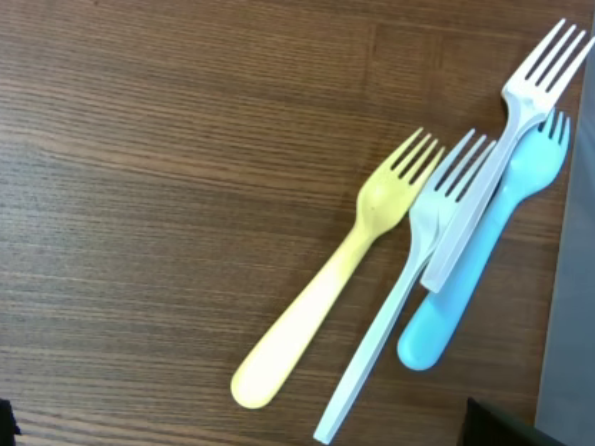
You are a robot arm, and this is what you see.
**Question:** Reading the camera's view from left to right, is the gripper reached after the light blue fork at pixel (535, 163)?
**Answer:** No.

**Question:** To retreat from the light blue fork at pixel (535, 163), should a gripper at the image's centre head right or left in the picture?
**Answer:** Left.

